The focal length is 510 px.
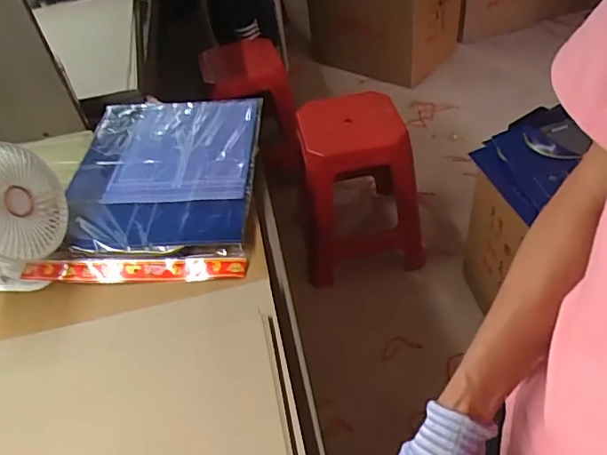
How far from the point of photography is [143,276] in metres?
0.676

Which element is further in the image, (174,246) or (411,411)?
(411,411)

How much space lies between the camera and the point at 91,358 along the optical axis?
1.885ft

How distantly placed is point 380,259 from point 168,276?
932 mm

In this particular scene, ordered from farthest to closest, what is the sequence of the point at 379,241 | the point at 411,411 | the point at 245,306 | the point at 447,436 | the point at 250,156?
the point at 379,241 → the point at 411,411 → the point at 250,156 → the point at 245,306 → the point at 447,436

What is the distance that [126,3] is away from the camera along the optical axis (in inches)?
58.65

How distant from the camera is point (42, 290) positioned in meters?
0.680

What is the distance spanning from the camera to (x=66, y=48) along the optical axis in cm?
166.0

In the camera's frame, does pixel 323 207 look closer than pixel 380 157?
No

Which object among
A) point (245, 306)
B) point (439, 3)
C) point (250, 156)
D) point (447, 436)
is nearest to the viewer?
point (447, 436)

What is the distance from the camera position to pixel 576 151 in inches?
43.11

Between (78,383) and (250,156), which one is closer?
(78,383)

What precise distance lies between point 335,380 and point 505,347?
1019 mm

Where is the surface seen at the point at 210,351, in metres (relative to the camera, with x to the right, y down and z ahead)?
(-0.104, 0.138, 0.572)

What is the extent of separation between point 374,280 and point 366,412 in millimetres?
389

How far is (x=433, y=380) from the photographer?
133.0 cm

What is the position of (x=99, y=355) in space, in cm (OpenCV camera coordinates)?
(-23.0, 14.3, 57.7)

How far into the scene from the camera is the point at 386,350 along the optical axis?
138.0cm

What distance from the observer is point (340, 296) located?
59.96 inches

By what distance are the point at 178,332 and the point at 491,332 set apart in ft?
1.187

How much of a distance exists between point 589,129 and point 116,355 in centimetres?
50.7

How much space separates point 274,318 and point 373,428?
0.819m

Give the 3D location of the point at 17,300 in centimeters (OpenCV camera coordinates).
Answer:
(-37.9, 9.7, 67.9)
